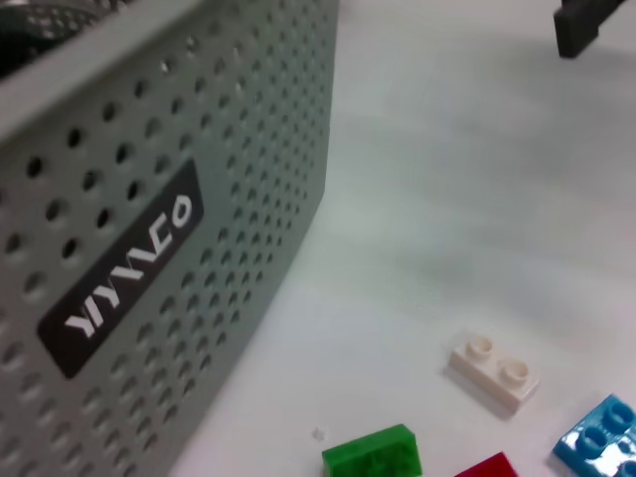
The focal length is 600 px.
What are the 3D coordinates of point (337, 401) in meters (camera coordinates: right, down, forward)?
(0.010, 0.062, 0.234)

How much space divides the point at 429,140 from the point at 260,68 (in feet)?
0.644

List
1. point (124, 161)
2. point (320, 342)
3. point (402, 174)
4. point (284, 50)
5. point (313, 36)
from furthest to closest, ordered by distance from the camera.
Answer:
point (402, 174) → point (320, 342) → point (313, 36) → point (284, 50) → point (124, 161)

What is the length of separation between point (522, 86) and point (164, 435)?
0.322 meters

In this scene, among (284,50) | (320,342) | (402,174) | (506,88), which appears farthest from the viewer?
(506,88)

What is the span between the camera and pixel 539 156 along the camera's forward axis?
34.5 centimetres

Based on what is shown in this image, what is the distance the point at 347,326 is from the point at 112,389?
0.126 m

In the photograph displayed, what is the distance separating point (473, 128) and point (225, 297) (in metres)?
0.225

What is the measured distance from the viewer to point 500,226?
0.999 feet

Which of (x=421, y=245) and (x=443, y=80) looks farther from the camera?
(x=443, y=80)

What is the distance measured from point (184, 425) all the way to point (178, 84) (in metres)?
0.115

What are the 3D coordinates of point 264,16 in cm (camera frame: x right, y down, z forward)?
(-1.3, -6.4, 17.3)

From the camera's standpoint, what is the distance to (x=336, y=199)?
0.319 meters

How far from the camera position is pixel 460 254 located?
0.290 m

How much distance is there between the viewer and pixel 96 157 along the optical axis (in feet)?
0.397

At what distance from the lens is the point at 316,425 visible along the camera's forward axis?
0.746 feet

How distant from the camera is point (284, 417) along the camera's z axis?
0.754 feet

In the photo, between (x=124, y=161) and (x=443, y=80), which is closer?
(x=124, y=161)

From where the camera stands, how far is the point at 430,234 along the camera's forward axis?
0.986 ft

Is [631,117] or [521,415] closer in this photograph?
[521,415]

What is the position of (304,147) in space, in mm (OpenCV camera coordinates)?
(-3, -38, 242)

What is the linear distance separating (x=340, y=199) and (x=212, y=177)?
15.7cm

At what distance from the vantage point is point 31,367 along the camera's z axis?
122 mm
